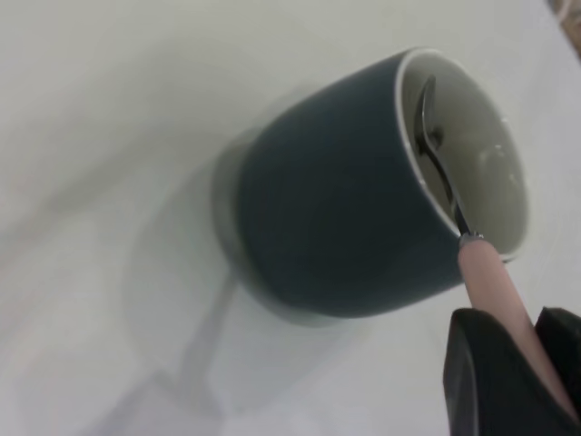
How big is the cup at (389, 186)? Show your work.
Actual size ≈ 11.3 cm
Edge pixels: (247, 254), (507, 130)
Size in the image = √((507 − 247)² + (254 − 130)²) = 288 px
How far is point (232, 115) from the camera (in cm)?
25.2
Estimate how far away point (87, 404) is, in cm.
17.4
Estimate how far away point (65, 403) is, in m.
0.170
